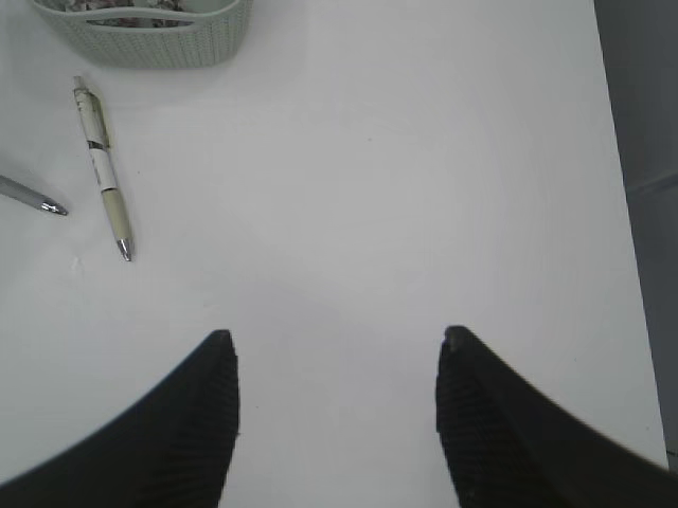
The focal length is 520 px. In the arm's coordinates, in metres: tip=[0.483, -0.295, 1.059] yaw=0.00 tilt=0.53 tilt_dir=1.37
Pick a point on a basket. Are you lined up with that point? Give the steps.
Basket: pixel (208, 37)
Spot straight below the gripper: (286, 300)
Offset right in the image ≈ -0.058 m
Offset up in the image ≈ 0.185 m
Image right, in the arm's axes = (cos(yaw), sin(yaw)) = (cos(0.00), sin(0.00)) = (1.000, 0.000)
Image up, in the arm's axes = (-sin(yaw), cos(yaw)) = (0.000, 1.000)
Move = offset right · image right + offset up · image up = -0.058 · (1.000, 0.000) + 0.185 · (0.000, 1.000) = (-0.058, 0.185) m
New position = tip + move = (0.483, -0.295) + (-0.058, 0.185) = (0.425, -0.110) m
Distance to move = √((-0.058)² + 0.185²) = 0.194 m
Lined up (within 0.02 m)? 0.194 ≥ 0.02, so no
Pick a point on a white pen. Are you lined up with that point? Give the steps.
White pen: pixel (88, 103)
Spot straight below the gripper: (286, 300)
Offset right in the image ≈ -0.151 m
Offset up in the image ≈ 0.151 m
Image right, in the arm's axes = (cos(yaw), sin(yaw)) = (cos(0.00), sin(0.00)) = (1.000, 0.000)
Image up, in the arm's axes = (-sin(yaw), cos(yaw)) = (0.000, 1.000)
Move = offset right · image right + offset up · image up = -0.151 · (1.000, 0.000) + 0.151 · (0.000, 1.000) = (-0.151, 0.151) m
New position = tip + move = (0.483, -0.295) + (-0.151, 0.151) = (0.332, -0.144) m
Distance to move = √((-0.151)² + 0.151²) = 0.214 m
Lined up (within 0.02 m)? 0.214 ≥ 0.02, so no
